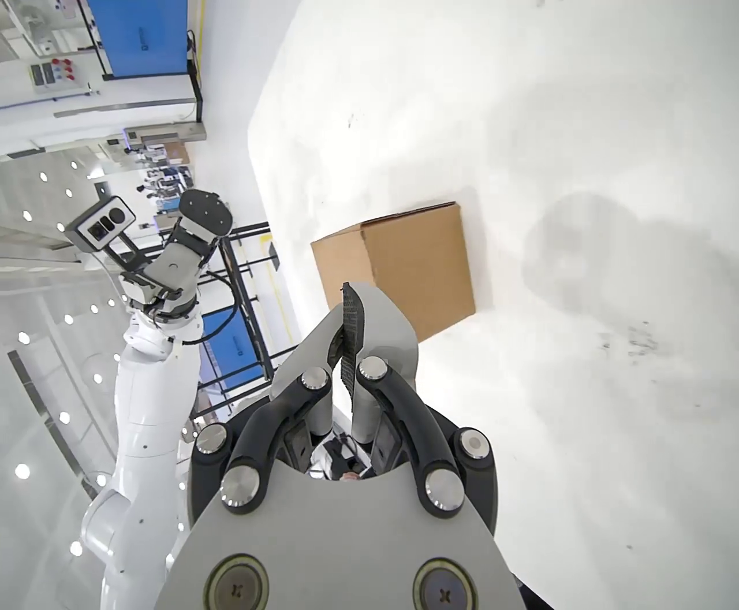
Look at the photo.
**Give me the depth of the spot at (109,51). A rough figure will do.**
Depth: 2.5 metres.

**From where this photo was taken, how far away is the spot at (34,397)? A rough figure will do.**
The camera is 3.9 metres from the spot at (34,397).

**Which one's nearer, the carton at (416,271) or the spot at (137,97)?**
Pretty sure it's the carton at (416,271).

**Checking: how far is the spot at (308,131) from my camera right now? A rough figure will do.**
I'd say 0.3 metres.

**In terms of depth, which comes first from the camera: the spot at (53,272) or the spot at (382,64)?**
The spot at (382,64) is closer to the camera.

